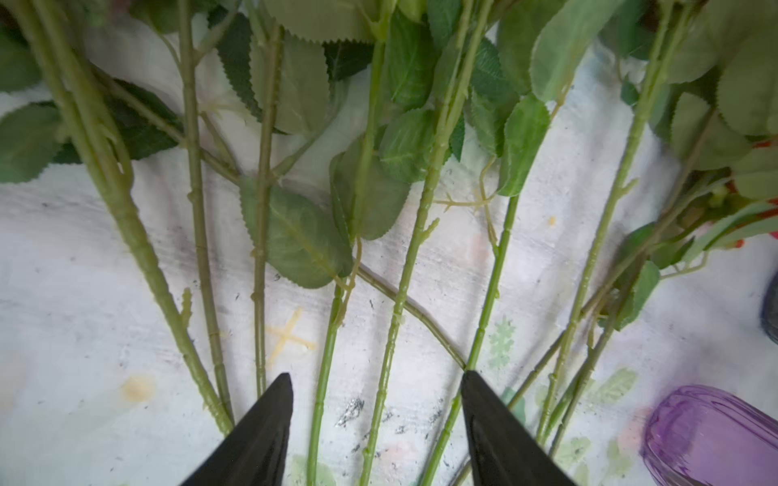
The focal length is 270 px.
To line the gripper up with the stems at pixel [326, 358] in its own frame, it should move 2.8 cm to the left and 3.1 cm down.
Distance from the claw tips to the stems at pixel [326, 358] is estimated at 5.7 cm.
